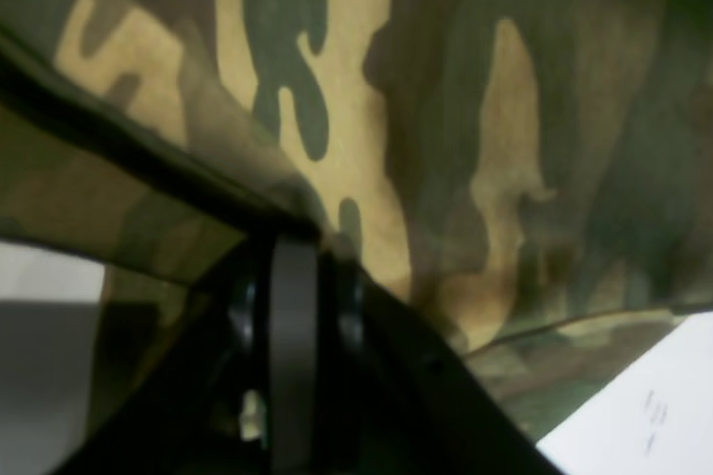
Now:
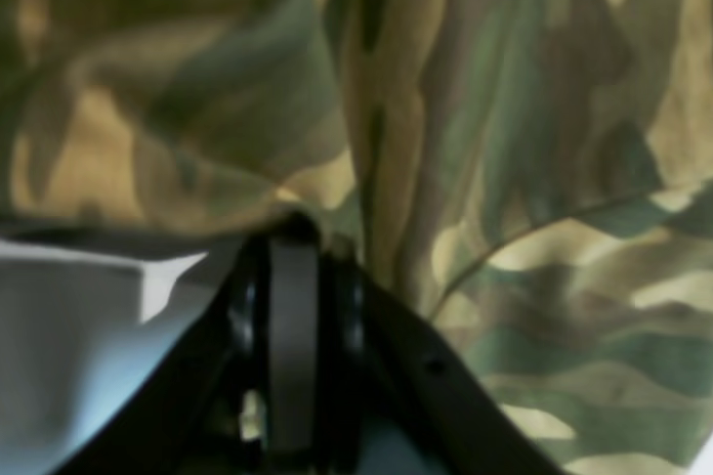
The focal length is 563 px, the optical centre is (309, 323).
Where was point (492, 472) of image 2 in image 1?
on the gripper
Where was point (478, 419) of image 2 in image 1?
on the gripper
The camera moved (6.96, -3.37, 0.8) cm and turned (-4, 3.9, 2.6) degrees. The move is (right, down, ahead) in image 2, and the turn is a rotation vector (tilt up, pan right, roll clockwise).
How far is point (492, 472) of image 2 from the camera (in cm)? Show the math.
Match in image 1: it moves with the camera, so can't triangulate
Depth ≈ 6.2 cm
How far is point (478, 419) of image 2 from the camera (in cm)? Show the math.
Match in image 1: it moves with the camera, so can't triangulate
Depth ≈ 7.1 cm
